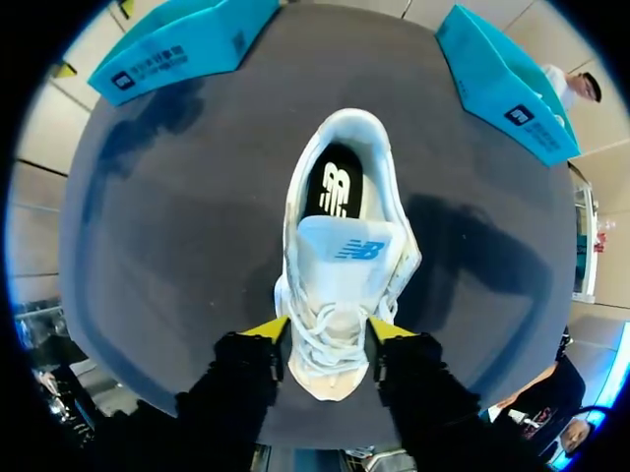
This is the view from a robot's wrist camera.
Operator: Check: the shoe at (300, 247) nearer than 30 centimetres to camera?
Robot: Yep.
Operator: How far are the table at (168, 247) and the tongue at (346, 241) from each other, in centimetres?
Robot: 24.5 centimetres.
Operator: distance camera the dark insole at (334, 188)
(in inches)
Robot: 6.6 inches.
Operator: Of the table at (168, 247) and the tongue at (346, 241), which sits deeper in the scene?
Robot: The table.
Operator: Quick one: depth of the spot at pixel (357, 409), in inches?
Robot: 9.3 inches.
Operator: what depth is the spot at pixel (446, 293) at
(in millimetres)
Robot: 253 millimetres.
